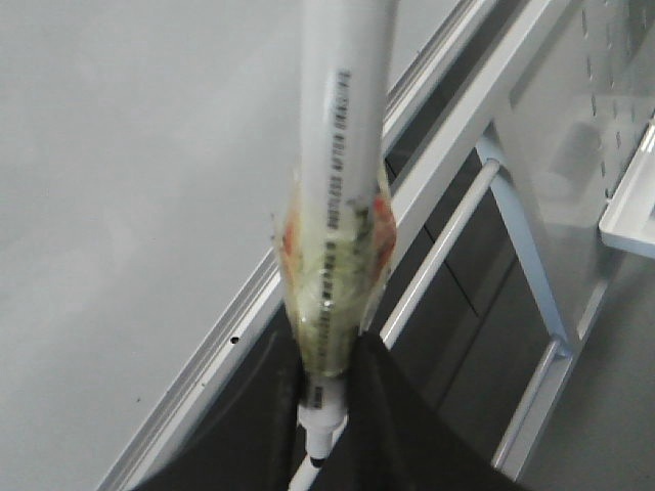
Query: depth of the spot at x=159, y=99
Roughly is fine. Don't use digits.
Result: sixteen centimetres
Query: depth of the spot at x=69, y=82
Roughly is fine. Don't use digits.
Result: fourteen centimetres
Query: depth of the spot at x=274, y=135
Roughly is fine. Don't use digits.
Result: nineteen centimetres
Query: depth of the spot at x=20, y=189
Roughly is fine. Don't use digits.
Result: thirteen centimetres
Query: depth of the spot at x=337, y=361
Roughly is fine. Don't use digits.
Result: ten centimetres
